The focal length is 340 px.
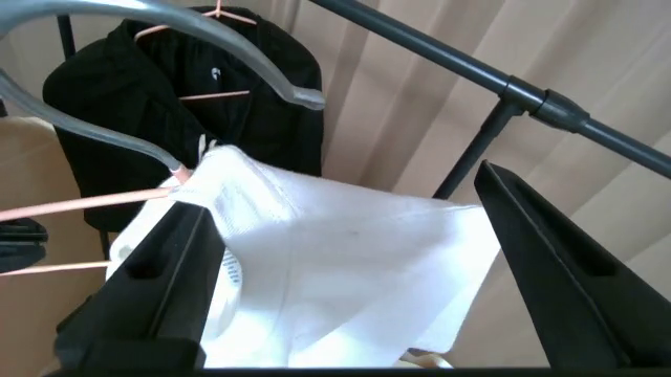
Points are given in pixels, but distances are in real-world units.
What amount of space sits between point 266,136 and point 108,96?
0.846 ft

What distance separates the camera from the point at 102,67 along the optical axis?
0.467 m

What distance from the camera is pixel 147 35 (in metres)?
0.499

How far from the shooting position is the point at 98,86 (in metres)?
0.477

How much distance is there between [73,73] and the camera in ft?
1.489

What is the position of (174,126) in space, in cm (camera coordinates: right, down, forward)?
(-25.8, -10.1, 54.1)

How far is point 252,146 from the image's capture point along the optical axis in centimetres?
63.4

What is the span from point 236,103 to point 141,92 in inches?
5.56

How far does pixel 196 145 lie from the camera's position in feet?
1.891

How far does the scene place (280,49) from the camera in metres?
0.560

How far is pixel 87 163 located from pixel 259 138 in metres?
0.303

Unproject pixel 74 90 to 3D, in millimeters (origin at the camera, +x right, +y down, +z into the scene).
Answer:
(-365, -138, 465)

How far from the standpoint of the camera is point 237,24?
0.513 m

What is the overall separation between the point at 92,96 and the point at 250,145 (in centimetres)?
24.9

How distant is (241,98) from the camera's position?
0.564m

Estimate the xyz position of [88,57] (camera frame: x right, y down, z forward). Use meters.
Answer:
(-0.340, -0.183, 0.458)
